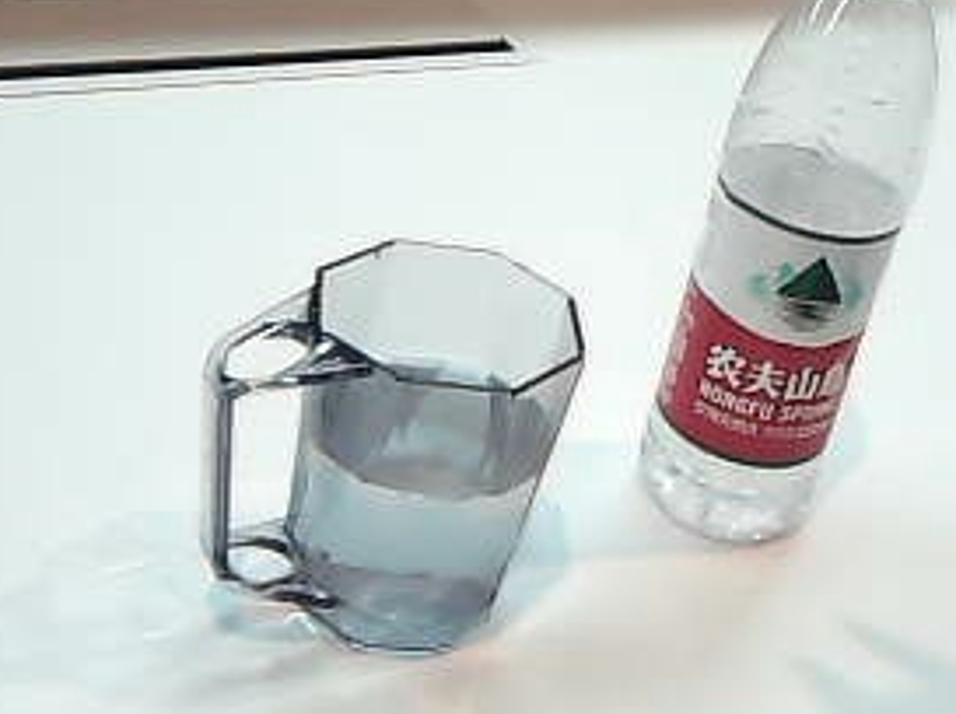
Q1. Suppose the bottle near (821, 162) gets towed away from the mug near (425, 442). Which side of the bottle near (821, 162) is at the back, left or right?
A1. left

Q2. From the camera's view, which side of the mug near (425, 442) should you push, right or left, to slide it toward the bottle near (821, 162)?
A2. left

